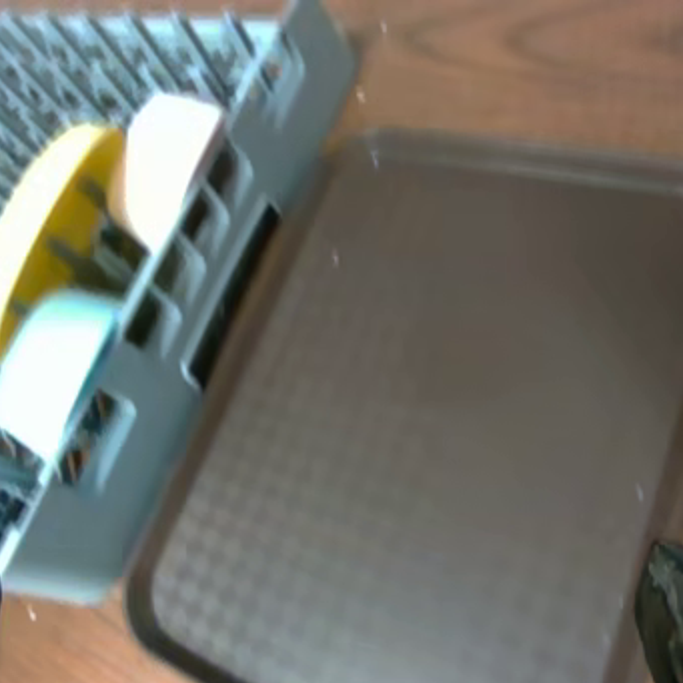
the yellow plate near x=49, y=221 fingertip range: 359 millimetres
